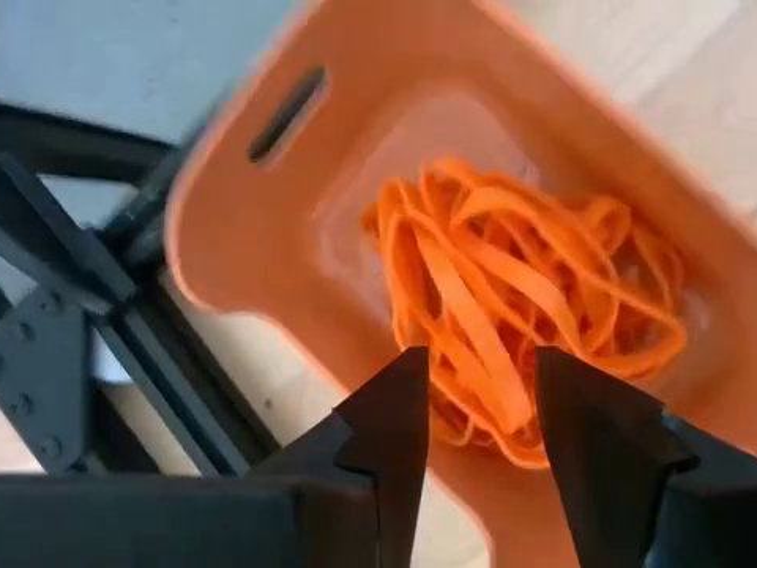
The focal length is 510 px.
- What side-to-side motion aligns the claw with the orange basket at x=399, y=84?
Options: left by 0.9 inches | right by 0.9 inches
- left by 0.9 inches
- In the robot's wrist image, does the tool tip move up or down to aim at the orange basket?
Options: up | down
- up
